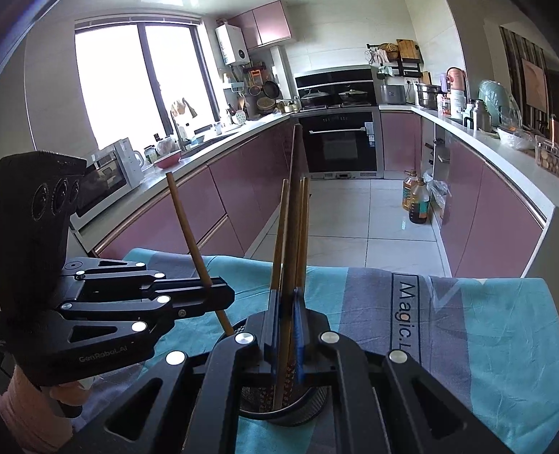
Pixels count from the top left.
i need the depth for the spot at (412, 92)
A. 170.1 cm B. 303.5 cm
A. 170.1 cm
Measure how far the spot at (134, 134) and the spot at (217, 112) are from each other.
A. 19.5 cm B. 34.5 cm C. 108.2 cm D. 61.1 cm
C. 108.2 cm
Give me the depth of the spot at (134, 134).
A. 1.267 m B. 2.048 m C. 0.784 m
A. 1.267 m
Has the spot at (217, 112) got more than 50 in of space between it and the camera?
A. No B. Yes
B. Yes
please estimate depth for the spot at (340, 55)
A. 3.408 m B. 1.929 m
B. 1.929 m
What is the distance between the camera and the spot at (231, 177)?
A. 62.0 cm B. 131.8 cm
B. 131.8 cm
